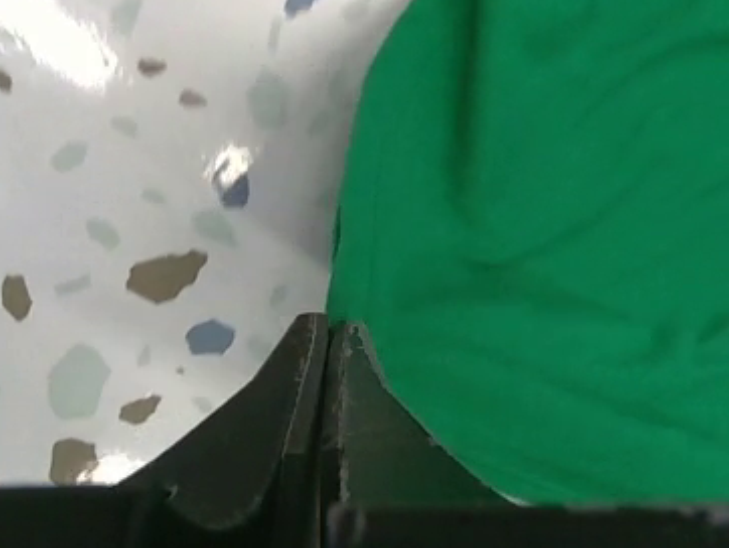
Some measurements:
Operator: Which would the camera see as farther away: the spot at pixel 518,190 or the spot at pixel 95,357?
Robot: Probably the spot at pixel 518,190.
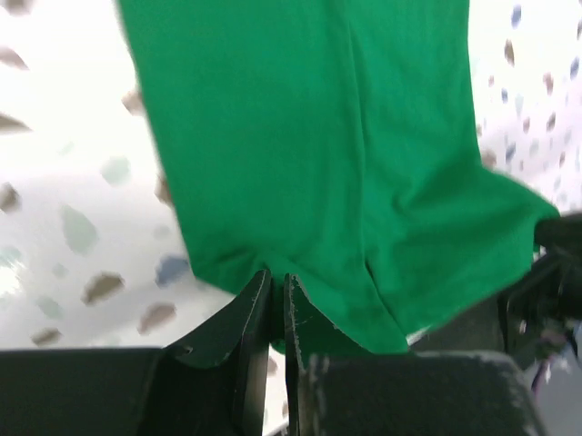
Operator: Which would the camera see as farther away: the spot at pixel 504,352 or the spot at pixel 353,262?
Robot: Probably the spot at pixel 504,352.
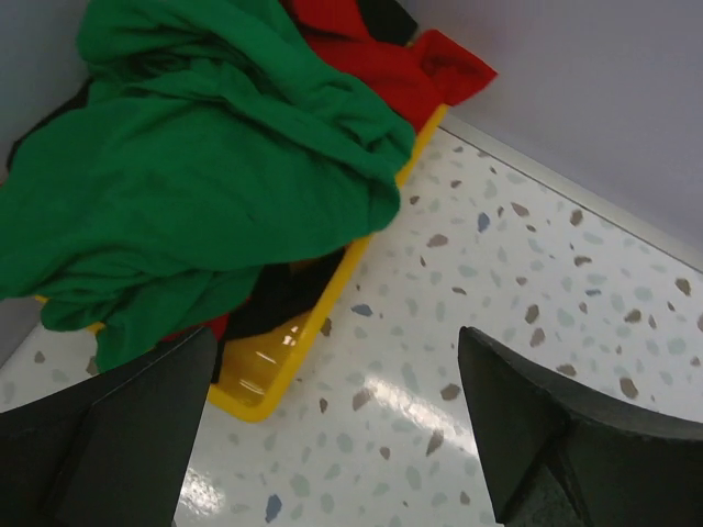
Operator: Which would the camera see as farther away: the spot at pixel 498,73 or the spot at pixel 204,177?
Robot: Probably the spot at pixel 498,73.
